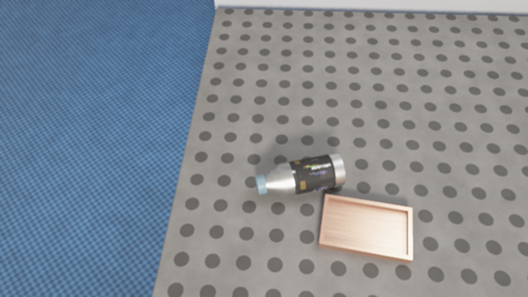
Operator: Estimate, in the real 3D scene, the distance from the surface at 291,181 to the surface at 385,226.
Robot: 6 inches
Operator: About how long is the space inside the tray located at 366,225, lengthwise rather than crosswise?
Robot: 5 inches
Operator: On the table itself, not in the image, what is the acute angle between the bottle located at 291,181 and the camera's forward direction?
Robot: 79°
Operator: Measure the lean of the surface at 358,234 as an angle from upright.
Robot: 90°
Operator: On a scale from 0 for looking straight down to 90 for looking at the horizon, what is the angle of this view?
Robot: 36°
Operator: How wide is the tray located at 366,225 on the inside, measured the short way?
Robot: 3 inches
